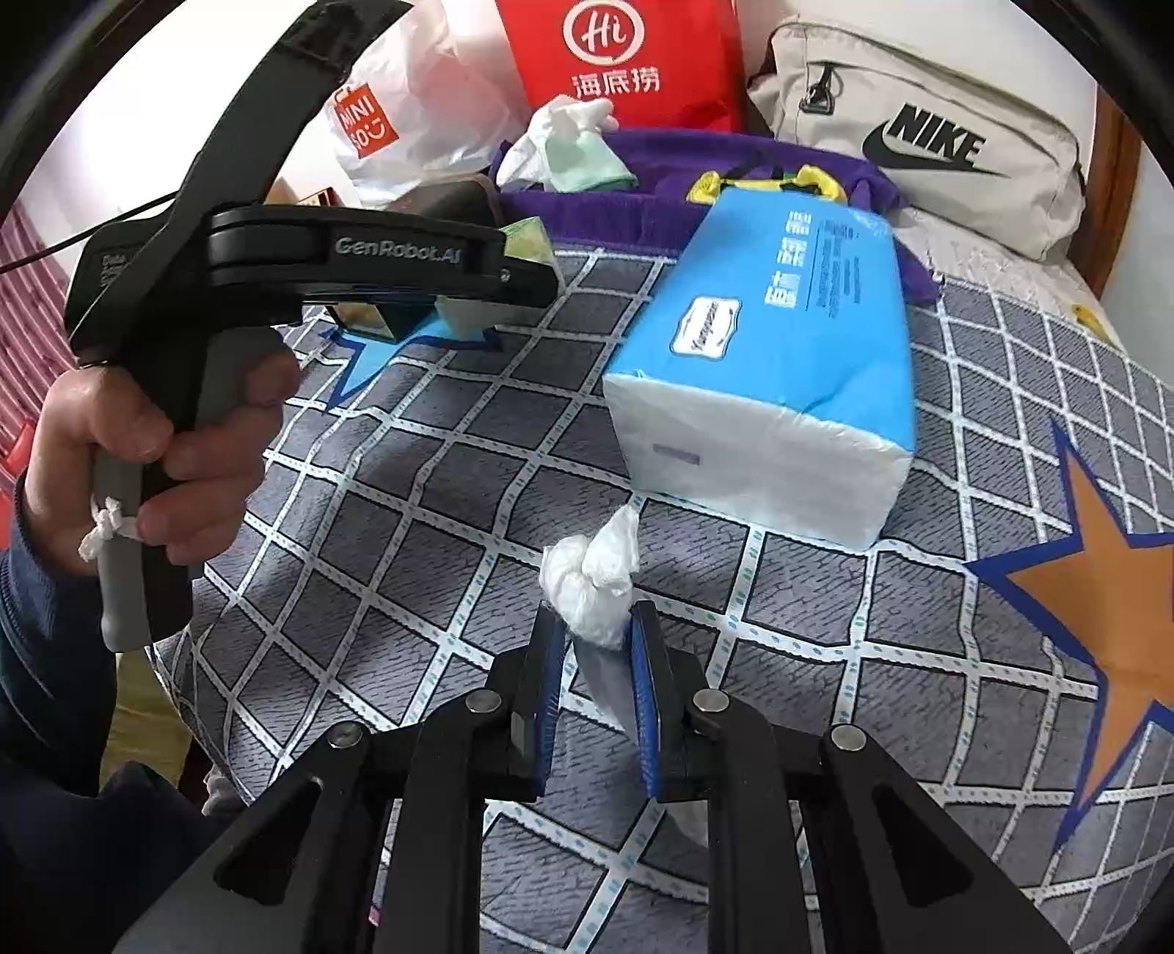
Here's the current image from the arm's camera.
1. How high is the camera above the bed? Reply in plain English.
The camera is 13.7cm above the bed.
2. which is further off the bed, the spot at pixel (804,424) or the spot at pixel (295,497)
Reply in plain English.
The one that's higher is the spot at pixel (804,424).
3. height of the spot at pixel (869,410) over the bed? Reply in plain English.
The spot at pixel (869,410) is 5.4cm above the bed.
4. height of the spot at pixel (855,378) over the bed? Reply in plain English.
Measured up from the bed, the spot at pixel (855,378) is at 5.6cm.
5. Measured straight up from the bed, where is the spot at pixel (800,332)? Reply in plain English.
The spot at pixel (800,332) is 5.7cm above the bed.
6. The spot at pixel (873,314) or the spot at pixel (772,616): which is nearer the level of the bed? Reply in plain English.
Of the spot at pixel (873,314) and the spot at pixel (772,616), the spot at pixel (772,616) is lower.
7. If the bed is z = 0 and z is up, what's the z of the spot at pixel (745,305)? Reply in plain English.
Measured up from the bed, the spot at pixel (745,305) is at 5.7cm.
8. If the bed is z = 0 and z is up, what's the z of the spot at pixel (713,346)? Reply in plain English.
Measured up from the bed, the spot at pixel (713,346) is at 5.6cm.
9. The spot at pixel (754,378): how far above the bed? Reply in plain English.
Measured up from the bed, the spot at pixel (754,378) is at 5.6cm.
